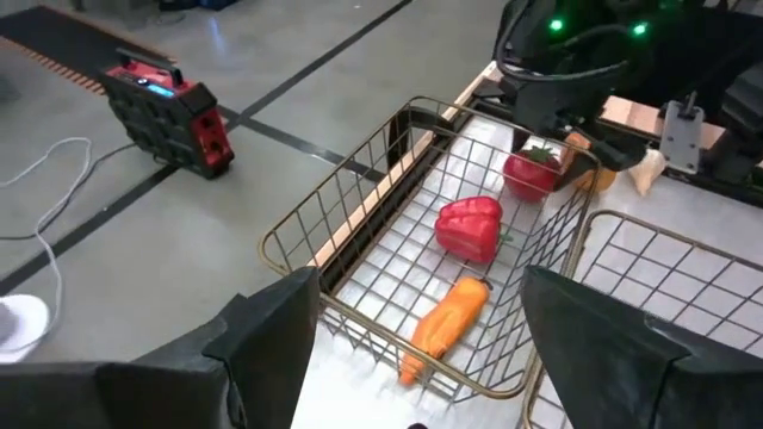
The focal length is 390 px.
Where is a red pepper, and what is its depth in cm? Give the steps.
Position in the image: (469, 227)
Endpoints: (435, 222), (499, 232)
Apparent span = √((499 − 435)² + (232 − 222)²) = 65 px
Real span ≈ 7.1 cm
Depth = focal length × real span ÷ apparent span = 390 × 7.1 ÷ 65 = 42.6 cm
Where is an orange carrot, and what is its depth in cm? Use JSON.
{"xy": [444, 324], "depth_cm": 35.5}
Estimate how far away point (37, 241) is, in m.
1.472
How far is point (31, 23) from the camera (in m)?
2.654
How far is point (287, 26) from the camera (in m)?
2.737
